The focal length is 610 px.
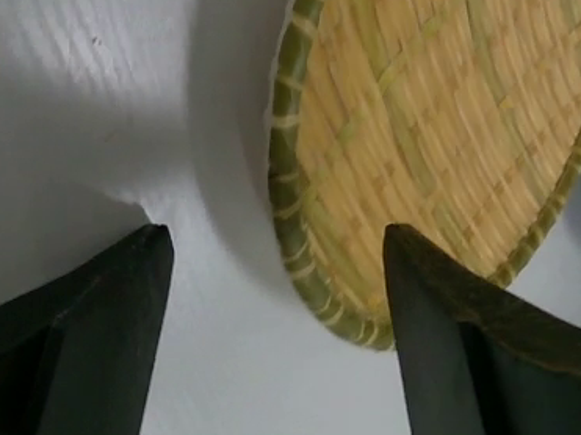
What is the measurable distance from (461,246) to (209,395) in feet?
0.339

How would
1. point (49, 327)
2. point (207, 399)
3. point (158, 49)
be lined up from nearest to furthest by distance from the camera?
point (49, 327) < point (158, 49) < point (207, 399)

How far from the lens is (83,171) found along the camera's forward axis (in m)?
0.135

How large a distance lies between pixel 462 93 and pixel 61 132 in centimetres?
13.0

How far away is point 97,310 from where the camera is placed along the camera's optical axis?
0.100 m

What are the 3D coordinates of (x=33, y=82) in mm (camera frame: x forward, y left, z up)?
(121, 52, 27)

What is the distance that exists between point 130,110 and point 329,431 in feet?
0.507

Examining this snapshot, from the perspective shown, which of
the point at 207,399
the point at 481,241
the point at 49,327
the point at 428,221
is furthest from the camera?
the point at 481,241

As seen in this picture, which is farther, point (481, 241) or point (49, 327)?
point (481, 241)

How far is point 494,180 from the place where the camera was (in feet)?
0.749

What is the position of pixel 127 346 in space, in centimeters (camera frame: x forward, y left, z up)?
(11.6, 3.0, -2.4)

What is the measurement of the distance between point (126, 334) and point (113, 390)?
0.035 ft

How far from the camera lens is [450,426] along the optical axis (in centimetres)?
8.9

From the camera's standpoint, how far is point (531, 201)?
0.244m

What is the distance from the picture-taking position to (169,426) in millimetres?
181

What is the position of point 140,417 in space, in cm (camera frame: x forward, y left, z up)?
(12.8, 3.0, -4.0)

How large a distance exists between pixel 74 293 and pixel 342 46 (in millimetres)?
89

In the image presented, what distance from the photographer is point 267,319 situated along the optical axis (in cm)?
19.3

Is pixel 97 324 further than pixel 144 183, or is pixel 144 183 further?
pixel 144 183

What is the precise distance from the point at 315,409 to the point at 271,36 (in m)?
0.137

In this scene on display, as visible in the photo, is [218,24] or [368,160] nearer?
[218,24]

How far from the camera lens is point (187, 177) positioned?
15.4 cm

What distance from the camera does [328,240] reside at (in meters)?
0.170
